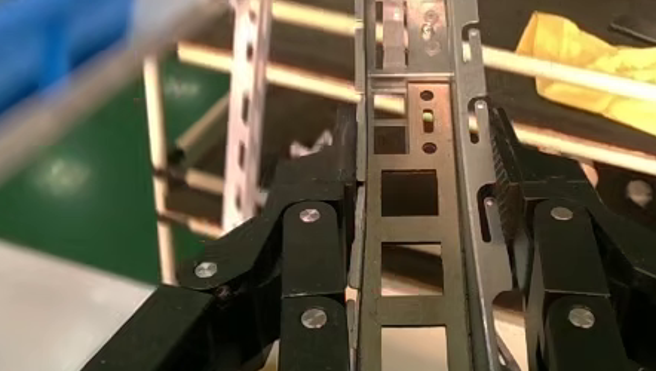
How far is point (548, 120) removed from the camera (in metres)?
0.91

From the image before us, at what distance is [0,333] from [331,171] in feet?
2.01

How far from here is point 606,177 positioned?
4.522ft

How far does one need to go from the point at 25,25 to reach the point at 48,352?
480 mm

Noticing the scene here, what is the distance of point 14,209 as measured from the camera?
1921 mm

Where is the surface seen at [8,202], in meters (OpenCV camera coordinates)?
(-0.909, 0.044, 1.938)

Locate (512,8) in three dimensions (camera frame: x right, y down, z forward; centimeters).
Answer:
(36.4, -34.8, 121.9)

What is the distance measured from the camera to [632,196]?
4.393 feet

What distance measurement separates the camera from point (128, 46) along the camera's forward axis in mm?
320

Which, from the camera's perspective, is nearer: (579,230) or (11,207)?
(579,230)

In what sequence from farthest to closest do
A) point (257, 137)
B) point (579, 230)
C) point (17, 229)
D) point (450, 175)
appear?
1. point (17, 229)
2. point (257, 137)
3. point (450, 175)
4. point (579, 230)

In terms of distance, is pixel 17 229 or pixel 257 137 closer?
pixel 257 137

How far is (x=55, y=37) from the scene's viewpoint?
253mm

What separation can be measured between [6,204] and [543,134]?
160.6 cm

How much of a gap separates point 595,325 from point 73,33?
23.9cm

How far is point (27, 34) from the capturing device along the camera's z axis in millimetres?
234

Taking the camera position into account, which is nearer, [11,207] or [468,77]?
[468,77]

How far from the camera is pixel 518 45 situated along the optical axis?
105.7cm

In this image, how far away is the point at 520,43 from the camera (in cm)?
105.7

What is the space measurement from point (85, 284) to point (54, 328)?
57 millimetres

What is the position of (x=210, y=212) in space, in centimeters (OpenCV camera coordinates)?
(-20.9, 4.7, 119.8)

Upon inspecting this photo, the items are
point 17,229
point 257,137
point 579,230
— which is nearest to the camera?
point 579,230

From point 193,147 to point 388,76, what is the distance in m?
1.12
